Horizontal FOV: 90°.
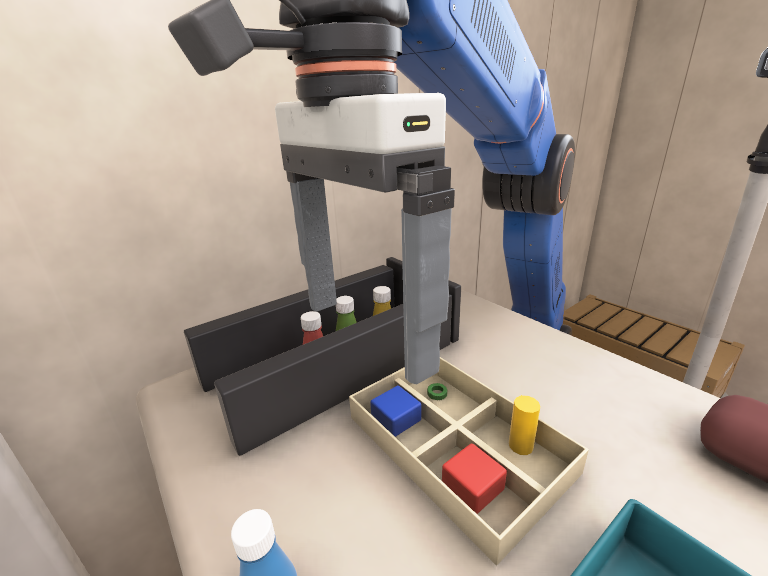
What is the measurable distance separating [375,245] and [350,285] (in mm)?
333

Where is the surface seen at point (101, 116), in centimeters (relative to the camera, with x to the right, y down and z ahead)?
(-40.8, -24.8, 55.8)

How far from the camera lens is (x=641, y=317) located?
143.5 cm

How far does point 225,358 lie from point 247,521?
0.31 metres

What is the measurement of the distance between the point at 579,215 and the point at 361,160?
5.113 ft

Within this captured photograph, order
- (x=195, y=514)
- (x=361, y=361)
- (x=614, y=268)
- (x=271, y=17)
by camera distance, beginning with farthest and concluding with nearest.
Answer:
(x=614, y=268) → (x=271, y=17) → (x=361, y=361) → (x=195, y=514)

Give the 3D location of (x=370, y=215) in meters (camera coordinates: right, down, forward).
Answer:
(-0.032, -0.171, 0.909)

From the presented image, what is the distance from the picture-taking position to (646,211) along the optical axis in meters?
1.47

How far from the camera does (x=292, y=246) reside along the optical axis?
810mm

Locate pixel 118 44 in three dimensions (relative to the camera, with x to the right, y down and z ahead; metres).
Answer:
(-0.375, -0.343, 0.545)

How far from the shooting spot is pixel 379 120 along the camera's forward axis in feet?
0.64

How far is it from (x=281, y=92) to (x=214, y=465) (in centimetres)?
61.4

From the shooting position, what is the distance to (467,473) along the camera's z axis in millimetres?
367

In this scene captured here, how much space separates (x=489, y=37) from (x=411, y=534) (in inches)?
17.09

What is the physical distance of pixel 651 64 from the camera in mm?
1331

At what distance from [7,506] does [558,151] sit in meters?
0.87

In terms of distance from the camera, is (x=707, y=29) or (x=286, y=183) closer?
(x=286, y=183)

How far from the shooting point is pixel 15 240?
54.4cm

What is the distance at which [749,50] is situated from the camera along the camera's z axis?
1.14 metres

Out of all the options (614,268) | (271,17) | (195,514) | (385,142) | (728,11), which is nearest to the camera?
(385,142)

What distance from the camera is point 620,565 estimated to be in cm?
31.2

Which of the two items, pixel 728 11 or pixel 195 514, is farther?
pixel 728 11

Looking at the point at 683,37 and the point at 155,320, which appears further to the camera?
the point at 683,37
